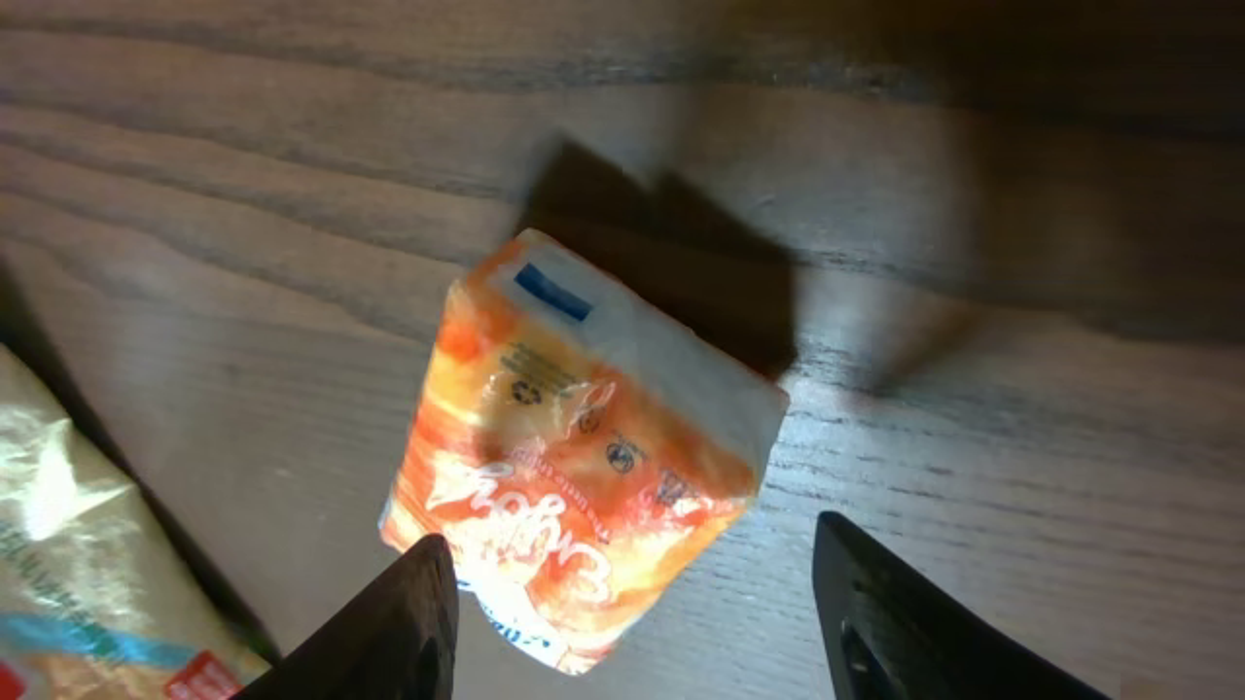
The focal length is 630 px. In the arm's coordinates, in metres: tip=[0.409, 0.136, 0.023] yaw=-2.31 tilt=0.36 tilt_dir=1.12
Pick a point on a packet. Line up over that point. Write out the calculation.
Packet: at (594, 430)
Spot straight below the gripper: (619, 569)
Error right in the picture ≈ -0.005 m
Error up in the picture ≈ 0.022 m
Picture right, in the arm's axes = (cos(yaw), sin(yaw)) = (cos(-2.31), sin(-2.31)) = (-0.674, -0.739)
Picture up, in the arm's axes = (-sin(yaw), cos(yaw)) = (0.739, -0.674)
Move = error right × picture right + error up × picture up = -0.005 × (-0.674, -0.739) + 0.022 × (0.739, -0.674) = (0.020, -0.011) m
New position = tip + move = (0.409, 0.136) + (0.020, -0.011) = (0.429, 0.125) m
Length of the move = √(0.020² + (-0.011)²) = 0.023 m
Already lined up (within 0.02 m)? 0.023 ≥ 0.02, so no
